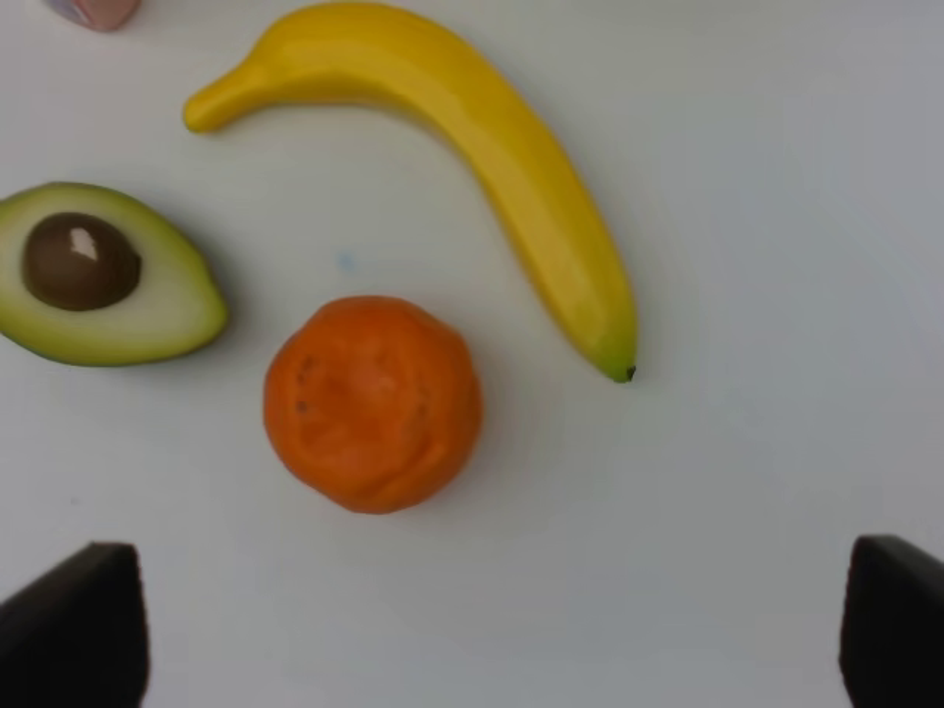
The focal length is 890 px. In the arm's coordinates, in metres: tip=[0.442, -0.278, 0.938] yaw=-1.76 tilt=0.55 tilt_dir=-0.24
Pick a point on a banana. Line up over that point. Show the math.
Banana: at (472, 140)
Where the gripper would land: (469, 534)
Error right in the image ≈ 0.002 m
Error up in the image ≈ 0.139 m
Image right, in the arm's axes = (cos(yaw), sin(yaw)) = (cos(-1.76), sin(-1.76)) = (-0.188, -0.982)
Image up, in the arm's axes = (-sin(yaw), cos(yaw)) = (0.982, -0.188)
Move = error right × image right + error up × image up = 0.002 × (-0.188, -0.982) + 0.139 × (0.982, -0.188) = (0.136, -0.028) m
Target = tip + move = (0.442, -0.278) + (0.136, -0.028) = (0.578, -0.306) m
Distance to move = √(0.136² + (-0.028)²) = 0.139 m
Lined up before moving (within 0.02 m)? 0.139 ≥ 0.02, so no
